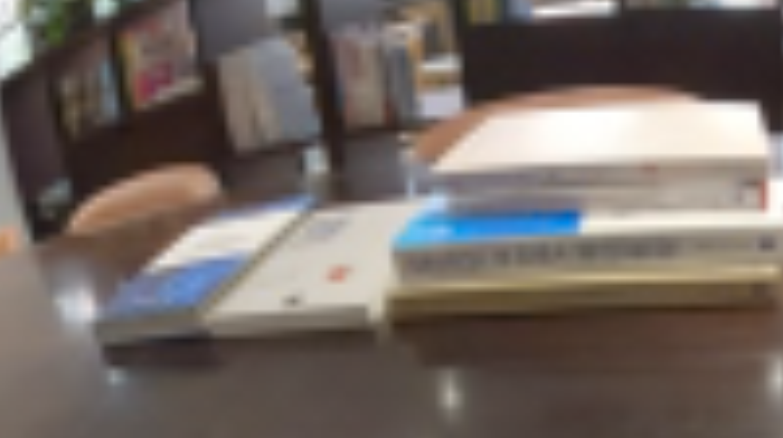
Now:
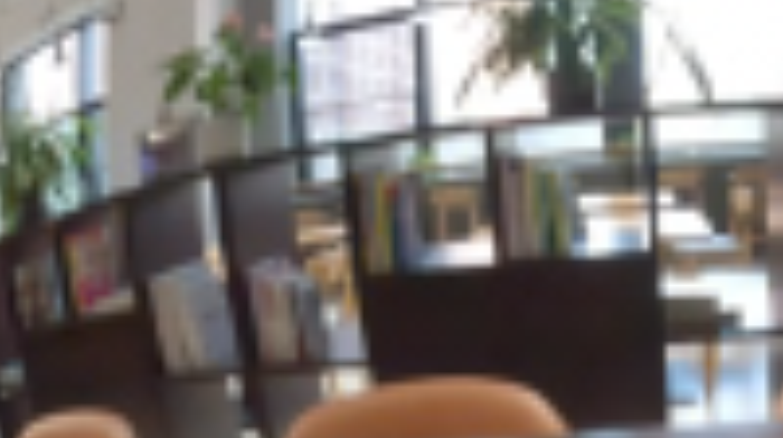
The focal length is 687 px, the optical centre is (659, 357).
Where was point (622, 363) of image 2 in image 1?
hidden
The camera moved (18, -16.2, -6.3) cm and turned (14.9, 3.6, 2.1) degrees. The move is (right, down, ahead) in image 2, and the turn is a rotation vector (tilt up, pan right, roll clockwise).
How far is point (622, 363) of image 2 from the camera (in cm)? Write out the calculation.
Same point in image 1: hidden, so can't triangulate
Depth by eye ≈ 172.1 cm
